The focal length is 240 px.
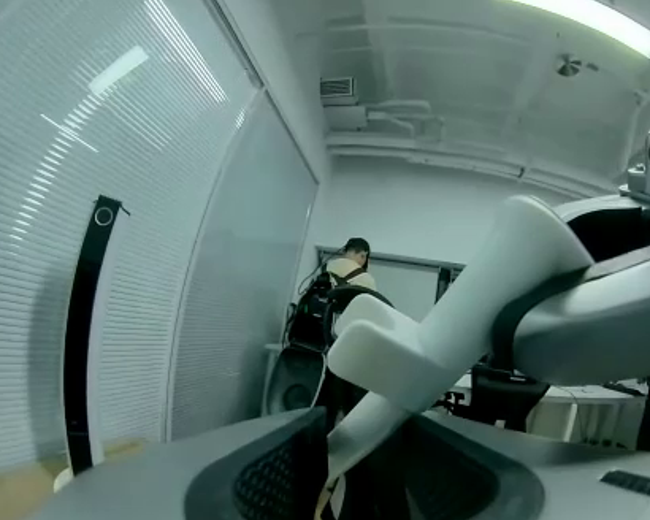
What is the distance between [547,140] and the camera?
6.266 ft

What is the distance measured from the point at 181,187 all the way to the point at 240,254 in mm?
555

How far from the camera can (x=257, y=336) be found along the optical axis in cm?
174.0

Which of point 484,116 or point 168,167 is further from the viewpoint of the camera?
point 484,116

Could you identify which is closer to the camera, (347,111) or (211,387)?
(211,387)

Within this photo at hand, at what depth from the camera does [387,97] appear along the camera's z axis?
2.455 m

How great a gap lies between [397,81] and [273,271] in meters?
2.398

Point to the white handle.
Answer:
[398,354]

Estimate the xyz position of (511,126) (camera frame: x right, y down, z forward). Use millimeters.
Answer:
(1962, -1577, 2030)

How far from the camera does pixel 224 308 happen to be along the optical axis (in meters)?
1.389

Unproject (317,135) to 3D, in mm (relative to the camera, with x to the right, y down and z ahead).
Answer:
(-96, -1230, 2298)

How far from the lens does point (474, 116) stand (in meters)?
2.180

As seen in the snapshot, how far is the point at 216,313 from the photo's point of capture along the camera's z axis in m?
1.330

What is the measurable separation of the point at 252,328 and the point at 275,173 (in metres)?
1.129

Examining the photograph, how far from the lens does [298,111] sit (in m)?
1.902

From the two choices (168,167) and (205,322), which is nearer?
(168,167)

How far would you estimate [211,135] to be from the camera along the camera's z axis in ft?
3.808

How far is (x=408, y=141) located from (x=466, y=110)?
86.8 centimetres
